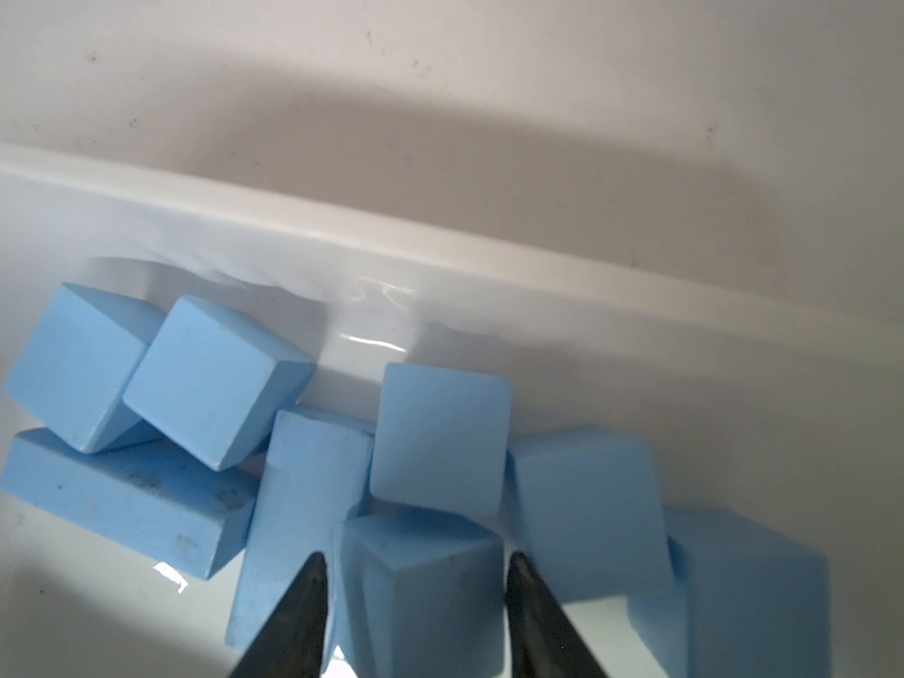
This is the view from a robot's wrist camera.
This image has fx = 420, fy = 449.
**If this image were projected onto a see-through screen, is the blue cube located at (95, 331) on the left or right for viewers behind the screen?**
right

**Would a gripper starting at the right edge of the image have more or less risk of hitting the blue block located at (140, 493) than one at the left edge?**
less

**Of the gripper's left or right sides in the wrist camera view, which one lacks the blue block located at (140, 493)?**
right

